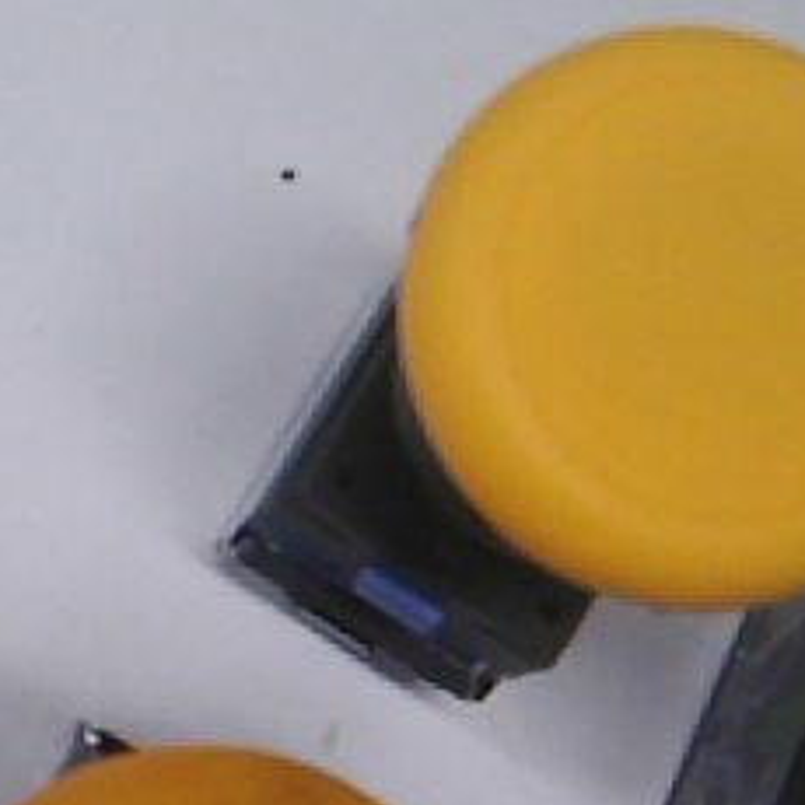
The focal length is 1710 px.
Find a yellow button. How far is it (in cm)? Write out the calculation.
Location: (694, 316)
Edge pixels: (625, 592), (762, 42)
Span in the image = √((762 - 625)² + (592 - 42)²) = 567 px
Physical span ≈ 3.8 cm
Depth = focal length × physical span / span in the image = 1710 × 3.8 / 567 = 11.5 cm
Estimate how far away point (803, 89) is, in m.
0.113
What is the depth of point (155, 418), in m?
0.182
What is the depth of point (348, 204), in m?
0.188
